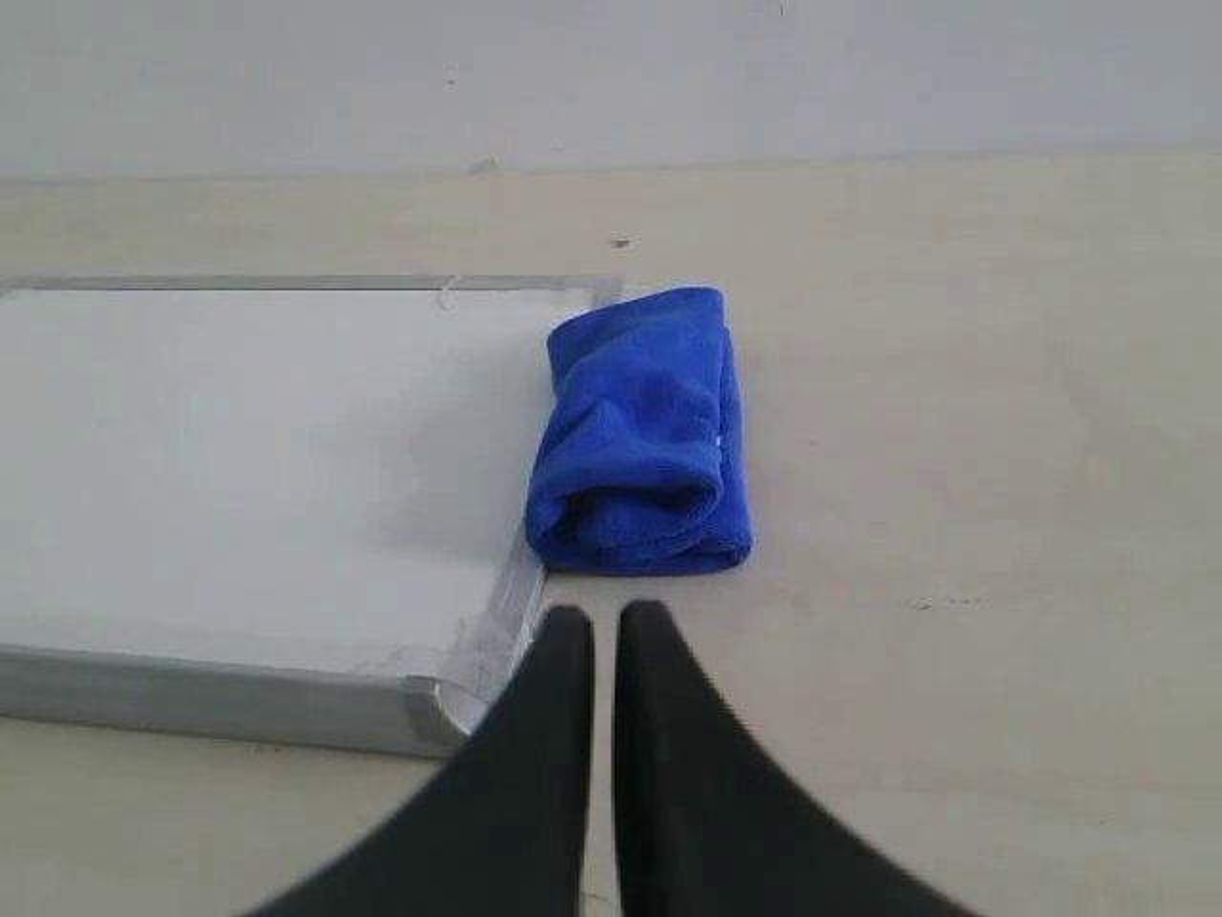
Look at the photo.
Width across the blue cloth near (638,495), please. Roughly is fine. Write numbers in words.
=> Eighty-seven millimetres.
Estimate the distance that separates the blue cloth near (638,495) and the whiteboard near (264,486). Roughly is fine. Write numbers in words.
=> One hundred seventy-seven millimetres.
